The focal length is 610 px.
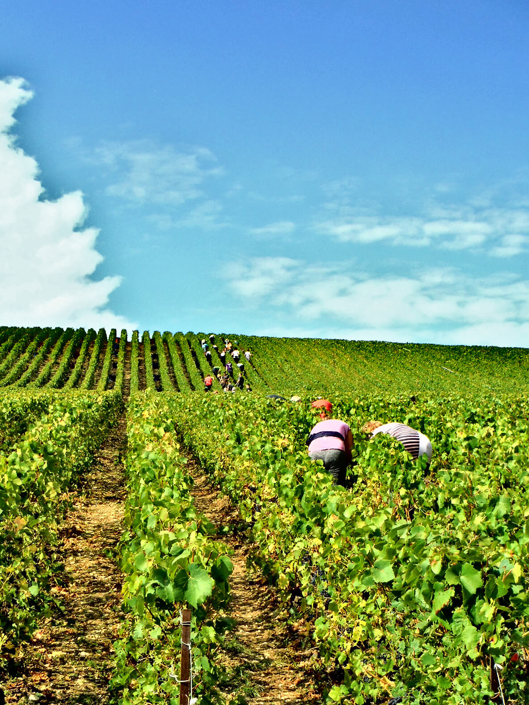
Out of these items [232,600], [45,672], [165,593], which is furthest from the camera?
[232,600]

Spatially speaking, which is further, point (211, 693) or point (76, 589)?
point (76, 589)

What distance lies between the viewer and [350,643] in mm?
4492

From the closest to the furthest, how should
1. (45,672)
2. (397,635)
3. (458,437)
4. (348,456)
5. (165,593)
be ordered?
(165,593) → (397,635) → (45,672) → (348,456) → (458,437)

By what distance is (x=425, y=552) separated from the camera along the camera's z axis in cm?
379

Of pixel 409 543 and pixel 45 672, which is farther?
pixel 45 672

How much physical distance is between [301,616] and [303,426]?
27.4 ft

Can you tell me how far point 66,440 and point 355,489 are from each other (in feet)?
16.3

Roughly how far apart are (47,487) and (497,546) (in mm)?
5402

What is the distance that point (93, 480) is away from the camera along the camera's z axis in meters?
14.1

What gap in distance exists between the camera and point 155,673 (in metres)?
3.73

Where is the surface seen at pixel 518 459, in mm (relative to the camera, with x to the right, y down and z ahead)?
(4066, 1731, 9778)

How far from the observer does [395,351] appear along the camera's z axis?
212 ft

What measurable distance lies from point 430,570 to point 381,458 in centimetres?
486

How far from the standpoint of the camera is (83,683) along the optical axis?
502 cm

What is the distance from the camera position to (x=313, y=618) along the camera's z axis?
6.00 meters

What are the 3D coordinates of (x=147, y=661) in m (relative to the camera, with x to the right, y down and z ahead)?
(-0.76, 2.01, 3.87)

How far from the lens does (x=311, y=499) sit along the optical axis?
5.71 metres

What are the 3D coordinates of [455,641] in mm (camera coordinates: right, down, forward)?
(1082, 1646, 3417)

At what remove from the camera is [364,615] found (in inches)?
174

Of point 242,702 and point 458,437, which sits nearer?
point 242,702

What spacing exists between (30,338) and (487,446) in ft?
175

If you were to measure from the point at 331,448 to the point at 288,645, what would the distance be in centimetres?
296
